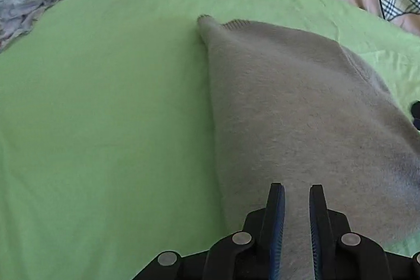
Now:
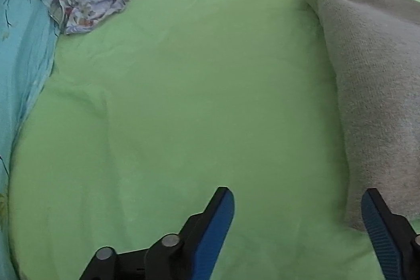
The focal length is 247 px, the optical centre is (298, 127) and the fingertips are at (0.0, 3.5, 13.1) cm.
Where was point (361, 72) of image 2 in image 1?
[234, 132]
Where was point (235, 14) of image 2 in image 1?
[130, 47]
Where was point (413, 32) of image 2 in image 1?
[306, 75]
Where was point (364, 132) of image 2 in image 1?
[235, 199]
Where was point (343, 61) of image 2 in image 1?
[219, 117]
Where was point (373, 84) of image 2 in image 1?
[245, 144]
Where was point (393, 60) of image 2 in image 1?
[272, 114]
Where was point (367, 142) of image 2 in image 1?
[238, 211]
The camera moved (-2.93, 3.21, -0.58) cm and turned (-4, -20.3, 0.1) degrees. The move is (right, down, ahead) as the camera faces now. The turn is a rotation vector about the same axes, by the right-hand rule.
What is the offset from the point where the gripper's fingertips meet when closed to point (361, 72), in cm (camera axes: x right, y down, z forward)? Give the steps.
Same point in image 1: (234, 132)
Lens distortion: small
Corrected for the turn = (234, 132) rotated by (4, 20.3, -0.1) degrees = (323, 115)
Disparity in y = 115 - 72 = 43 px
Pixels from centre = 115 - 127 = -12 px
Depth = (focal length * move down - pixels from centre * move ahead) / disparity = (247 * 3.21 - (-12) * (-0.58)) / 43 = (792.87 - 6.96) / 43 = 785.91 / 43 = 18.3 cm
Right of the camera ≈ 4.9 cm
Down from the camera ≈ -4.2 cm
From the fingertips = (right, down, depth) - fingertips = (4.9, -4.2, 18.3) - (0.0, 3.5, 13.1) = (4.9, -7.7, 5.2) cm
Between the fingers? no
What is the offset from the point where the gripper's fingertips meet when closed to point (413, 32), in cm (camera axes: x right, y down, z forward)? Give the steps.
Same point in image 1: (306, 75)
Lens distortion: too large to triangulate
Estimated depth ≈ 23.4 cm
Right of the camera ≈ 12.5 cm
Down from the camera ≈ -10.4 cm
From the fingertips = (right, down, depth) - fingertips = (12.5, -10.4, 23.4) - (0.0, 3.5, 13.1) = (12.5, -13.9, 10.3) cm
Between the fingers? no
